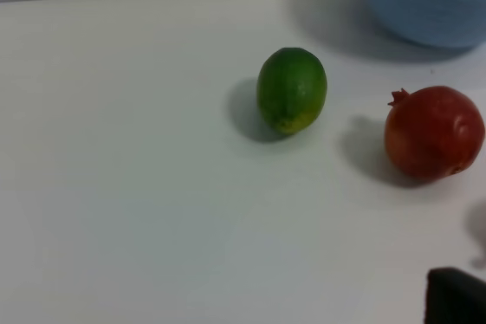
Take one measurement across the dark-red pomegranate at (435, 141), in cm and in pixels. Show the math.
Actual size: about 7.3 cm
Endpoints: (430, 86), (439, 179)
Size in pixels = sqrt((439 - 430)^2 + (179 - 86)^2) = 93 px
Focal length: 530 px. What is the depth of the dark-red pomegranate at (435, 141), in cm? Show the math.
Depth = focal length * actual size / size in pixels = 530 * 7.3 / 93 = 41.6 cm
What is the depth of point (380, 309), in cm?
37.1
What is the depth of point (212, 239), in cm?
41.2
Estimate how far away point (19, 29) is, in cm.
60.3
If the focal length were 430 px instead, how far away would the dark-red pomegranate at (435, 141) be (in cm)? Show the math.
Depth = focal length * actual size / size in pixels = 430 * 7.3 / 93 = 33.8 cm
